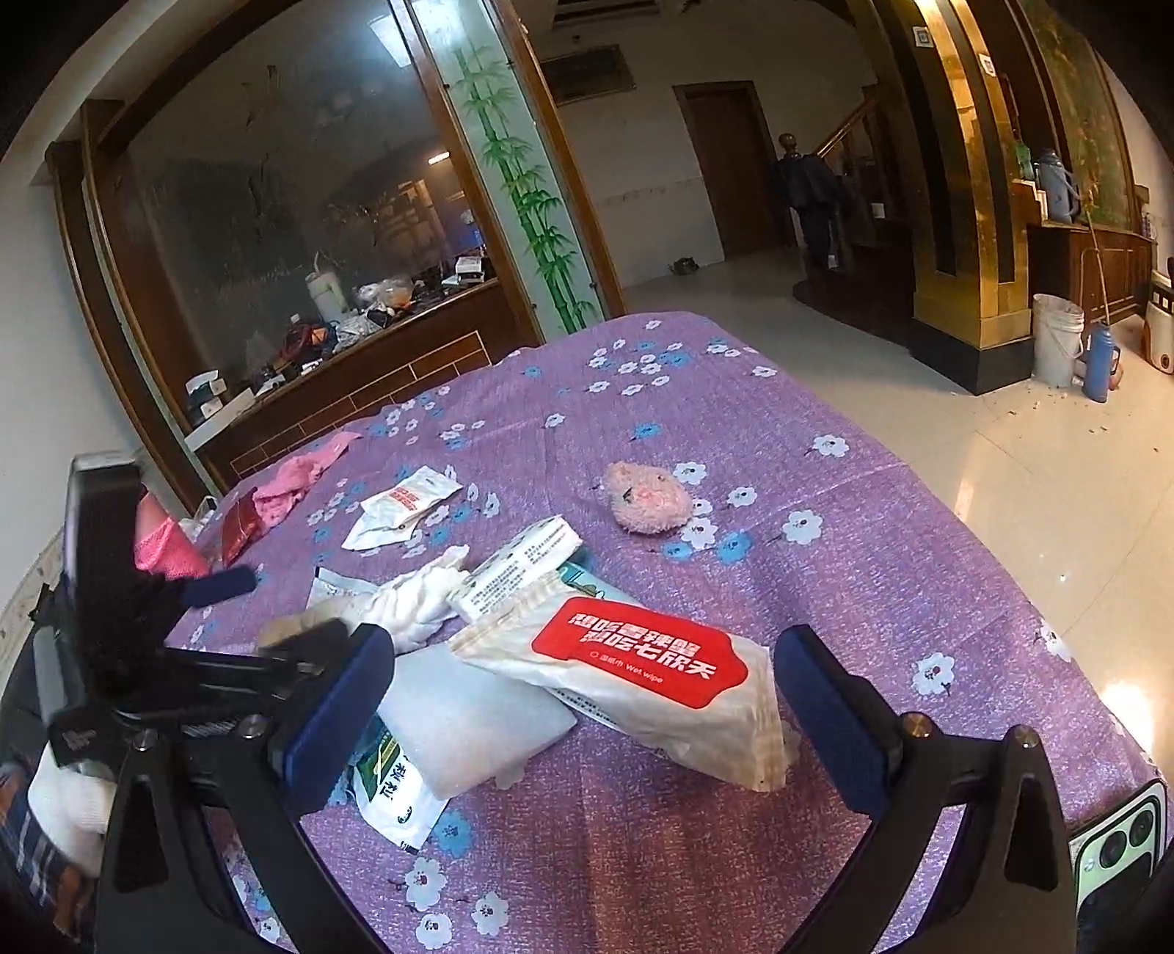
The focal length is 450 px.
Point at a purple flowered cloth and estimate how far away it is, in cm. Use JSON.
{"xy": [806, 528], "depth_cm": 21.5}
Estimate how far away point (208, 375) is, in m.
1.03
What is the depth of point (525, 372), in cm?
56.1
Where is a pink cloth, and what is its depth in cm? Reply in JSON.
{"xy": [301, 477], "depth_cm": 51.4}
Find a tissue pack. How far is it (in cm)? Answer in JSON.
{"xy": [521, 564], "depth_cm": 22.1}
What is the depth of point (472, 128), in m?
0.91
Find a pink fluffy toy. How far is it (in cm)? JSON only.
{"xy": [646, 495], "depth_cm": 24.5}
